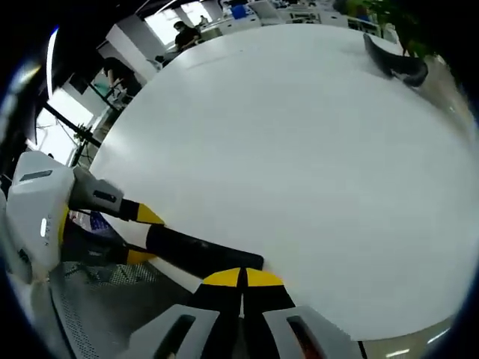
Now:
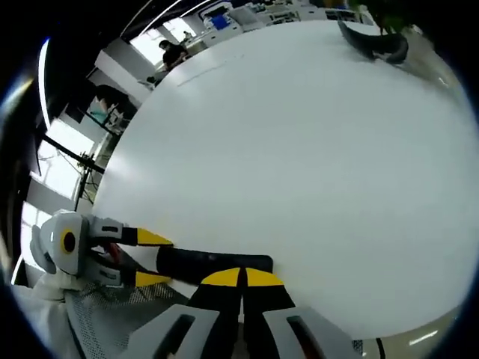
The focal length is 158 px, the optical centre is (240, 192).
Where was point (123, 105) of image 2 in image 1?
[127, 81]
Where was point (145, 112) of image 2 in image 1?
[149, 91]
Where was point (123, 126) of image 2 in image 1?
[125, 101]
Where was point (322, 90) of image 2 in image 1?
[333, 96]
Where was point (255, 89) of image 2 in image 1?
[266, 83]
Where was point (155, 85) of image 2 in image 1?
[163, 65]
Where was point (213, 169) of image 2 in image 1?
[213, 157]
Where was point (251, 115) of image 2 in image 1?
[259, 109]
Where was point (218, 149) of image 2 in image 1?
[220, 138]
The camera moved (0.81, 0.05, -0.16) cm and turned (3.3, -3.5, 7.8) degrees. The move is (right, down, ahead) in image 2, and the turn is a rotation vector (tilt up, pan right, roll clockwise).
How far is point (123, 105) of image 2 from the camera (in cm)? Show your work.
Match in image 1: (127, 81)
Lens distortion: too large to triangulate
Depth by eye ≈ 132.6 cm
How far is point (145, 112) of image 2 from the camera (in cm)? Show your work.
Match in image 1: (149, 91)
Lens distortion: too large to triangulate
Depth by eye ≈ 57.5 cm
